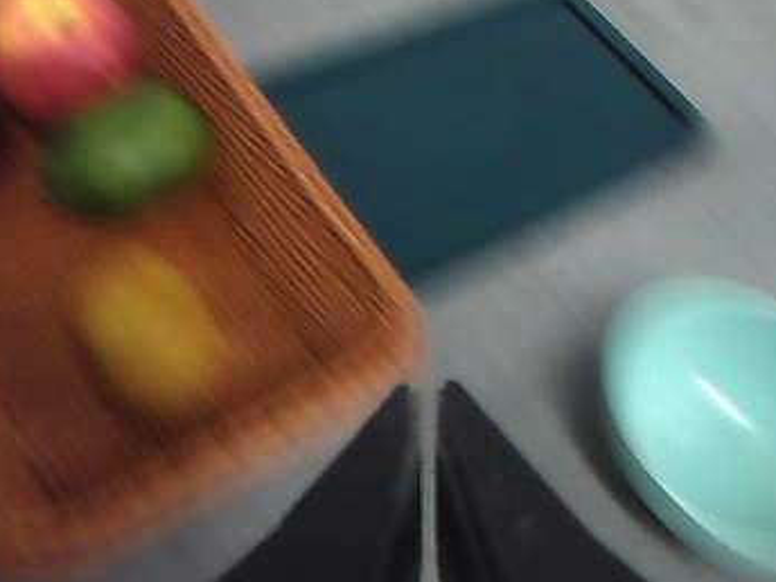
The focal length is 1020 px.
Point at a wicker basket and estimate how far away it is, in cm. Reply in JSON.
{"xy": [43, 477], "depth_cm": 42.3}
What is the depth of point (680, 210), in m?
0.589
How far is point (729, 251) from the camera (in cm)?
57.6
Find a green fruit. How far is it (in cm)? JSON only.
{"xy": [145, 143], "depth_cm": 48.1}
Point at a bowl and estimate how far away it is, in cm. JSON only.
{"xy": [752, 436], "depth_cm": 49.2}
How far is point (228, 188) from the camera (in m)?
0.514
